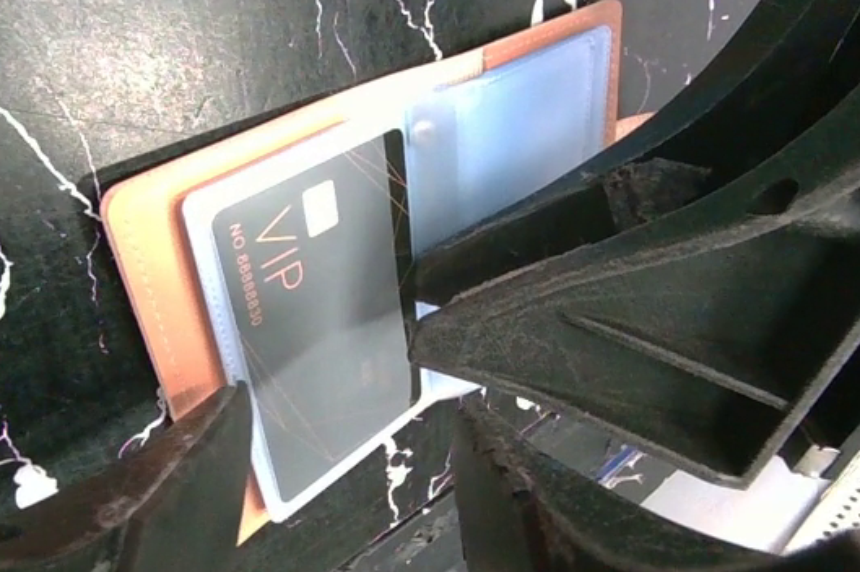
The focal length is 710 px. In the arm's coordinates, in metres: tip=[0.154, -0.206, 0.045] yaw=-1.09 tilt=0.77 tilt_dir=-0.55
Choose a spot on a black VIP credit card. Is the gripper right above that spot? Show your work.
Black VIP credit card: at (314, 247)
Spot straight below the gripper: (282, 349)
Offset right in the image ~ 0.010 m
Offset up in the image ~ 0.024 m
Image right, in the arm's axes = (cos(yaw), sin(yaw)) = (cos(-1.09), sin(-1.09)) = (0.462, -0.887)
Image up, in the arm's axes = (-sin(yaw), cos(yaw)) = (0.887, 0.462)
Move = offset right * image right + offset up * image up = 0.010 * (0.462, -0.887) + 0.024 * (0.887, 0.462) = (0.026, 0.002) m
Goal = tip + move = (0.154, -0.206) + (0.026, 0.002) = (0.180, -0.204) m
Distance to move = sqrt(0.026**2 + 0.002**2) = 0.026 m
Lined up (within 0.02 m)? 0.026 >= 0.02, so no
